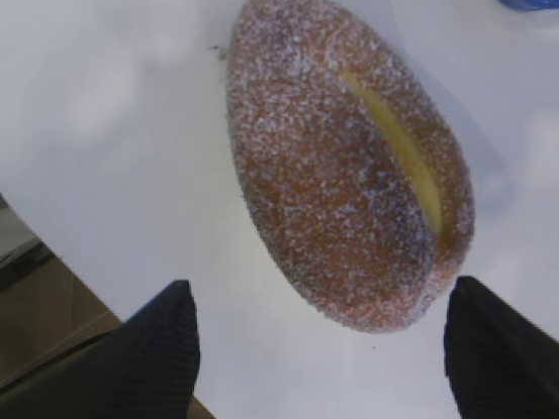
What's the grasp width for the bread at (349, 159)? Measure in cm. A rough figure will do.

6

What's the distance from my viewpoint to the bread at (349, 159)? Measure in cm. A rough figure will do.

12

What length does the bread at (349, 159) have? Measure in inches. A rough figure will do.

4

